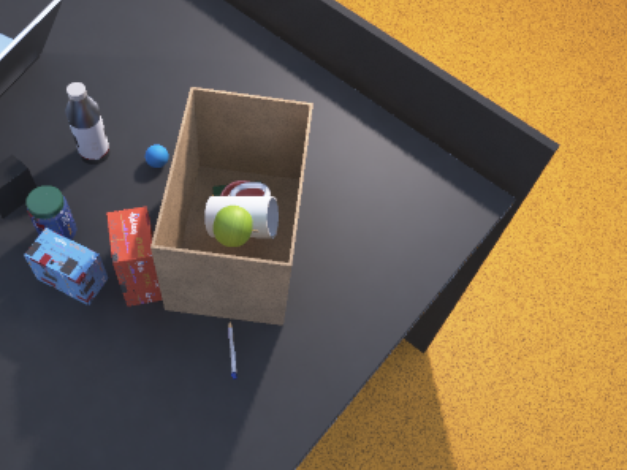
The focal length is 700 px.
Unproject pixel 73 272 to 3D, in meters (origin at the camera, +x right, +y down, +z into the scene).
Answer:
(-0.375, 0.060, 1.101)

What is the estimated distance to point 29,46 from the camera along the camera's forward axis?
1277 mm

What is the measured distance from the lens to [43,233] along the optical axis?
1.130 meters

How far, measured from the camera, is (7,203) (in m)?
1.216

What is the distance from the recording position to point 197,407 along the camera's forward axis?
110.5 centimetres

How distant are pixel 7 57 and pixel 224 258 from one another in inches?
21.66

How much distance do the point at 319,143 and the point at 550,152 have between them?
0.430 meters

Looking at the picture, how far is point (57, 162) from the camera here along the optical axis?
1.304 meters

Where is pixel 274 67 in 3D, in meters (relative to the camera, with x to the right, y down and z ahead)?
(-0.081, -0.351, 1.467)

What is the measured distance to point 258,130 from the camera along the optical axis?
1.213 meters

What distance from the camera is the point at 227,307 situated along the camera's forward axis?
3.756 ft

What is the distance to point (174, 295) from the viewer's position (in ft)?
3.681

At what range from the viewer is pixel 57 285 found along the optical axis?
3.804 feet

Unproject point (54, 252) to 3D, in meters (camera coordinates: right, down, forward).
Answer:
(-0.411, 0.028, 1.115)

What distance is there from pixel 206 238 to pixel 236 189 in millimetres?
124

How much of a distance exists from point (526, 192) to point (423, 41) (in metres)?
1.593
